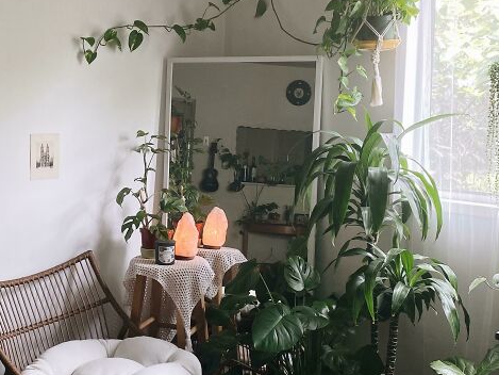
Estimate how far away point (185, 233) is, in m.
3.46
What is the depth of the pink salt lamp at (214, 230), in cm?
358.6
